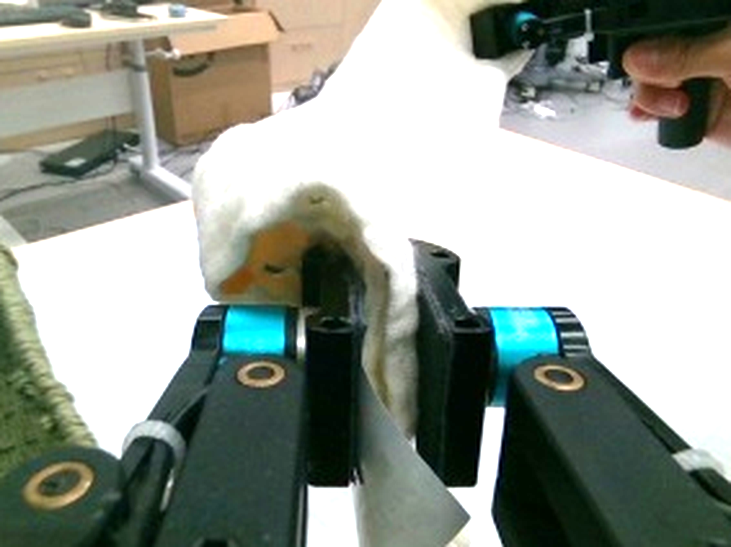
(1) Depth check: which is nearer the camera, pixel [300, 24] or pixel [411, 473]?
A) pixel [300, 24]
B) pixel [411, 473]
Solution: B) pixel [411, 473]
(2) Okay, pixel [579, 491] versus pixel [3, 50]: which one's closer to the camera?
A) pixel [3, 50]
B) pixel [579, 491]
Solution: B) pixel [579, 491]
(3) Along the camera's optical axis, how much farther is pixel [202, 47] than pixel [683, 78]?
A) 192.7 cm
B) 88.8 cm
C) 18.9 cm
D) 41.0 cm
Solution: A) 192.7 cm
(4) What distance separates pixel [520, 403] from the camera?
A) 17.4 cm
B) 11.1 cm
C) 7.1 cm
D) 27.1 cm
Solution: C) 7.1 cm
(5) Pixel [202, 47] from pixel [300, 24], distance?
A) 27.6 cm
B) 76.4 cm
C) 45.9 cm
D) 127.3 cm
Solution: B) 76.4 cm
